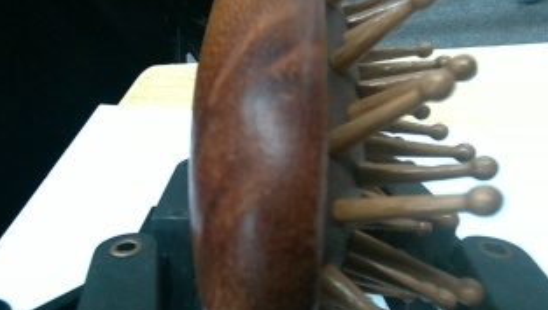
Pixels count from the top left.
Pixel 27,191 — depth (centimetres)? 111.8 cm
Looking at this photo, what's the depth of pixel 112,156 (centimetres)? 44.0 cm
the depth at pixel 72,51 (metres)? 1.169 m
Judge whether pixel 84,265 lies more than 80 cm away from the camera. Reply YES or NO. NO
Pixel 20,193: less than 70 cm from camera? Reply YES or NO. NO
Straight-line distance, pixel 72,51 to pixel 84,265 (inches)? 40.5 in
